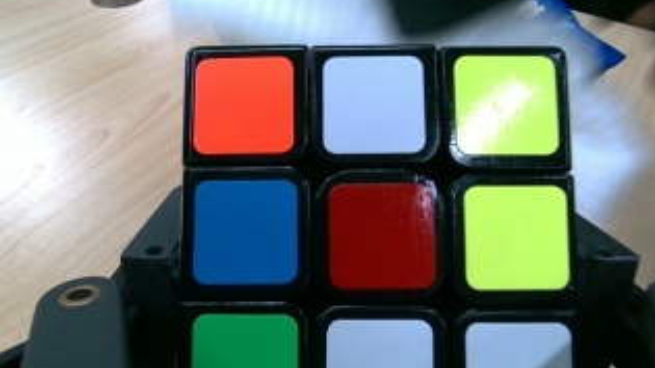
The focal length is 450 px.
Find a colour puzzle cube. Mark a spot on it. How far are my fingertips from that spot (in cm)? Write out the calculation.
Where the fingertips would meet: at (347, 209), depth ~ 11.2 cm
Colour puzzle cube: at (379, 290), depth ~ 7.0 cm
Ahead = object depth - fingertip depth = 7.0 - 11.2 = -4.2 cm
Right of the fingertips ~ 0.1 cm
Down from the fingertips ~ 1.2 cm
Straight-line distance = sqrt(ahead**2 + right**2 + down**2) = sqrt((-4.2)**2 + 0.1**2 + 1.2**2) = 4.4 cm
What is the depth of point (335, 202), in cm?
7.1
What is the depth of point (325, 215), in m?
0.071
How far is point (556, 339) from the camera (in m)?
0.066
